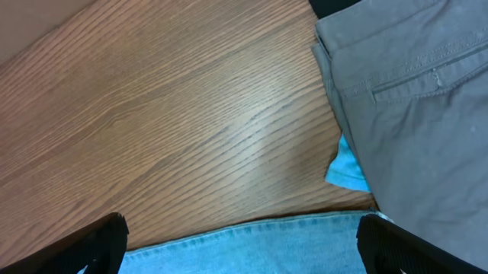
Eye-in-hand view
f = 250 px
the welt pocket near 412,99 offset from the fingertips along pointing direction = 192 millimetres.
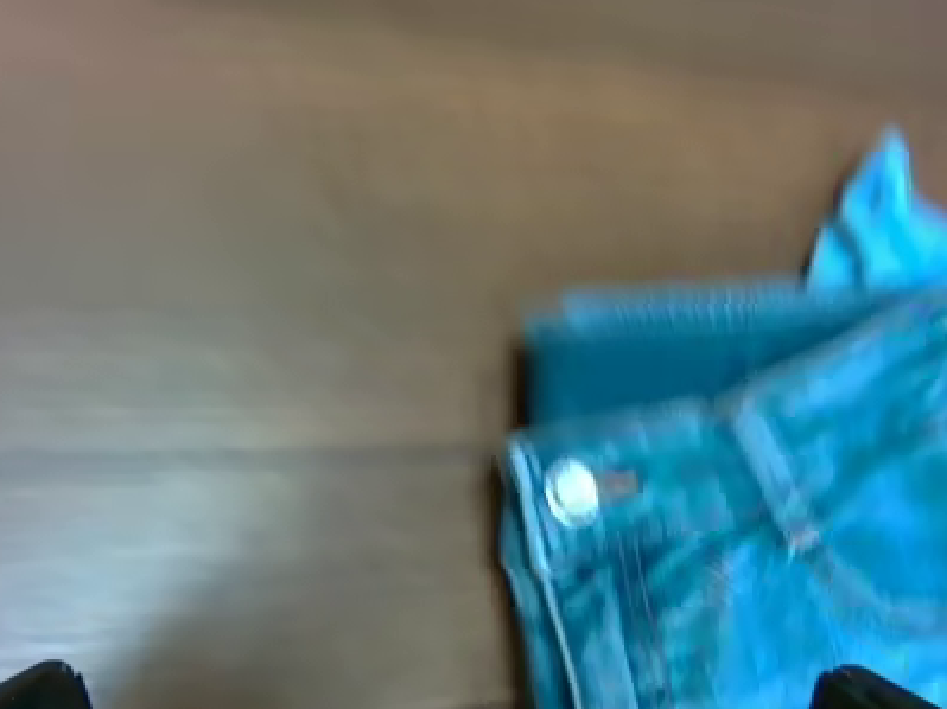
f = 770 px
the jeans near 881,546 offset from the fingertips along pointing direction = 129 millimetres.
